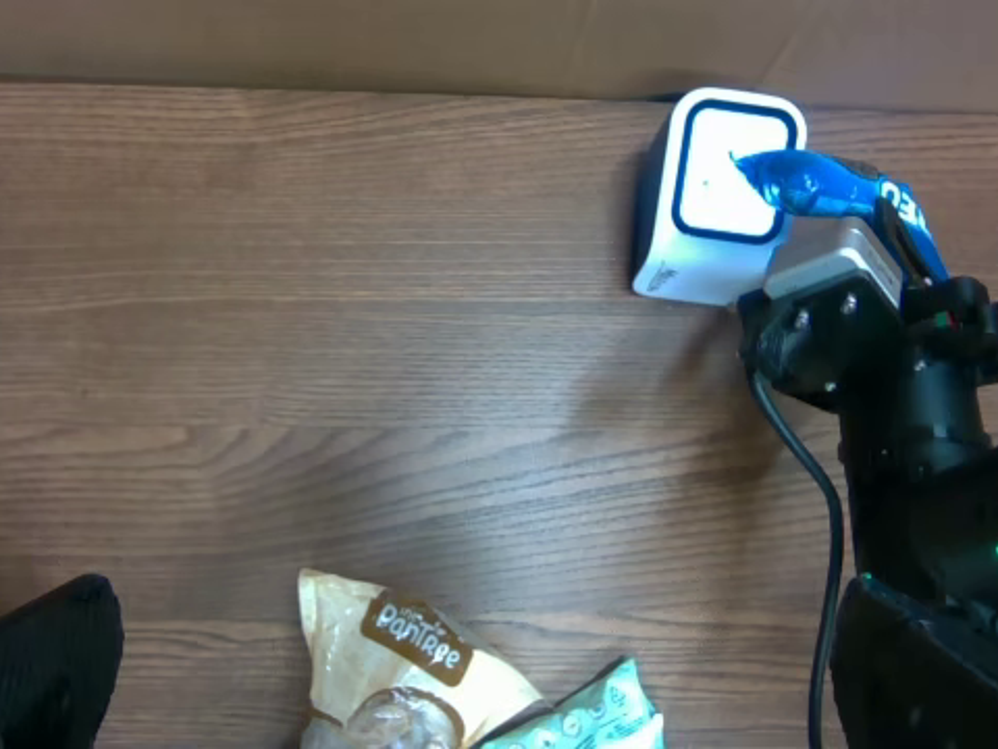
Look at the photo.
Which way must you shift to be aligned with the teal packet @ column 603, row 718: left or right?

Right.

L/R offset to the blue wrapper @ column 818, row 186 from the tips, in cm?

Right by 17.3 centimetres.

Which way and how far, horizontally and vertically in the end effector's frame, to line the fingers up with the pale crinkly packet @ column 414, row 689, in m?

Left by 0.030 metres, down by 0.254 metres.

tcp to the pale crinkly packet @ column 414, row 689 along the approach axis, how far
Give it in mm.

193 millimetres.

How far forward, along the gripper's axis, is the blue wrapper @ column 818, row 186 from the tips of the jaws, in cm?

26.9 centimetres.

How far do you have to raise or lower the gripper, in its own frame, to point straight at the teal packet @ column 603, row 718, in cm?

Down by 28.9 centimetres.

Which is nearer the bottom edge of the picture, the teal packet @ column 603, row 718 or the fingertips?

The teal packet @ column 603, row 718.

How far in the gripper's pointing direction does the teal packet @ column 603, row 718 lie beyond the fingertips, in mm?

201 millimetres.

